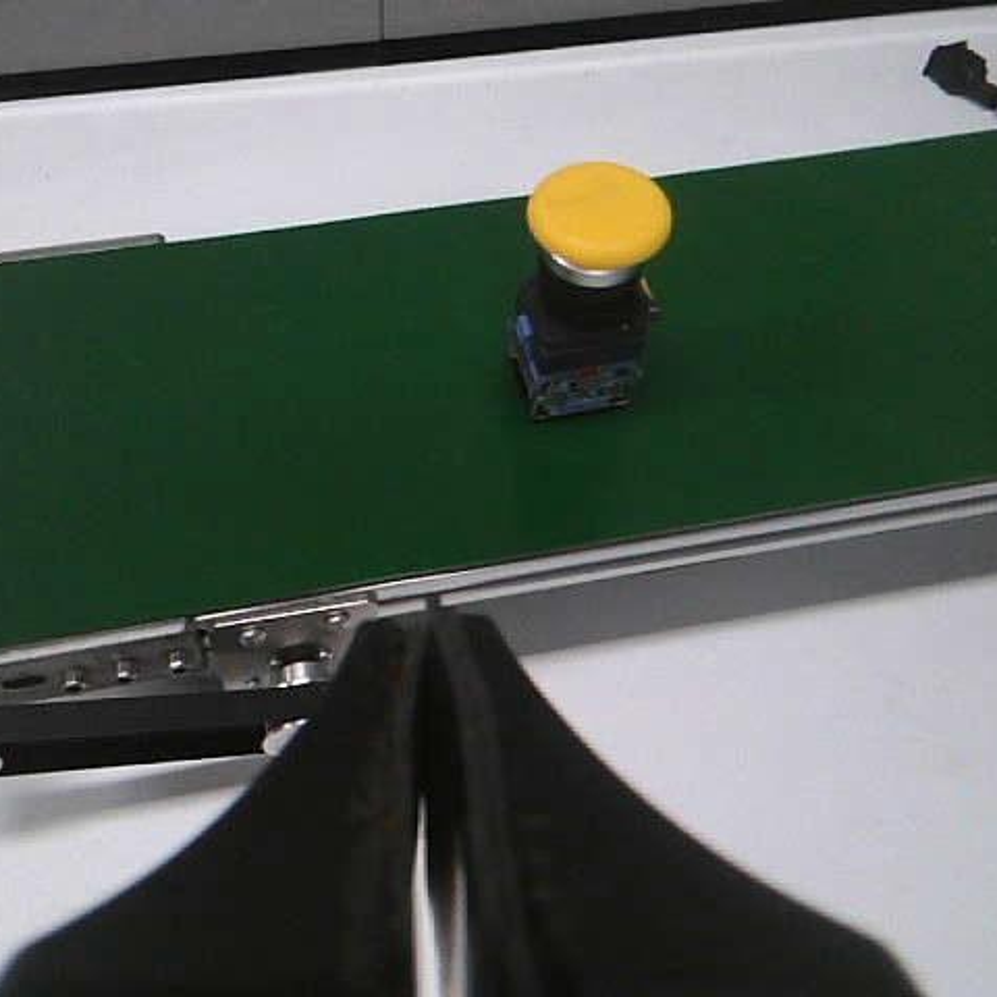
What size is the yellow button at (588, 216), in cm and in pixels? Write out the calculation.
Physical size ≈ 3.9 cm
Edge pixels: (528, 216), (671, 216)
Apparent size = 671 − 528 = 143 px
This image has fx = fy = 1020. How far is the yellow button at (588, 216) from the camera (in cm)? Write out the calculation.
Depth = focal length × physical size ÷ apparent size = 1020 × 3.9 ÷ 143 = 27.8 cm
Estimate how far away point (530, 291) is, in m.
0.304
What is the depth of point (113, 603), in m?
0.290
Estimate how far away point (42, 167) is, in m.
0.494
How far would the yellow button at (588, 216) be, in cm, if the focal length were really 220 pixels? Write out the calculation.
Depth = focal length × physical size ÷ apparent size = 220 × 3.9 ÷ 143 = 6.0 cm
